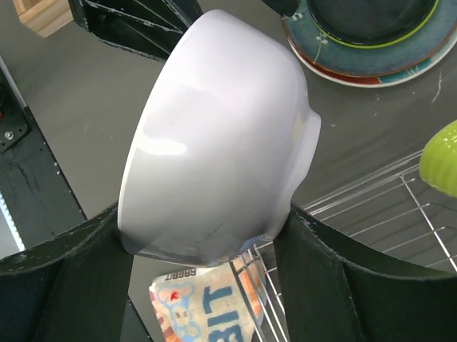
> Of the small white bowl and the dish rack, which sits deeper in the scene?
the dish rack
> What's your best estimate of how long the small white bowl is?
87 millimetres
